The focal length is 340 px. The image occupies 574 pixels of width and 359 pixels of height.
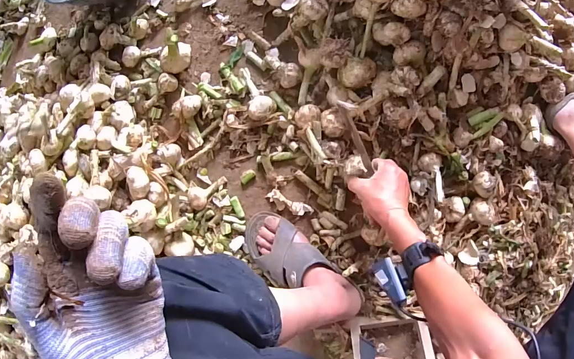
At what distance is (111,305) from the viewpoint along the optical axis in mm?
180

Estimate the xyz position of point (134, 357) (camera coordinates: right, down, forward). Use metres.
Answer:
(-0.097, 0.100, 0.170)

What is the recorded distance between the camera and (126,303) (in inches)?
7.29

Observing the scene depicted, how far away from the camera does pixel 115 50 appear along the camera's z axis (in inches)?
26.11

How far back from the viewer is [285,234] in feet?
2.05

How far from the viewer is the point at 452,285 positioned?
1.149 ft

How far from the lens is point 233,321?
0.29m

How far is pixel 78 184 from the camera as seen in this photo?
565 mm

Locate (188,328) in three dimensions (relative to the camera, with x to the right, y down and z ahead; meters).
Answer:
(-0.085, 0.117, 0.253)

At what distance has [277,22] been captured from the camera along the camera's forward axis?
0.65 metres

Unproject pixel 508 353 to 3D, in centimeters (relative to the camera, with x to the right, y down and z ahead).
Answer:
(21.2, 16.8, 24.8)

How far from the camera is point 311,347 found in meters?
0.69
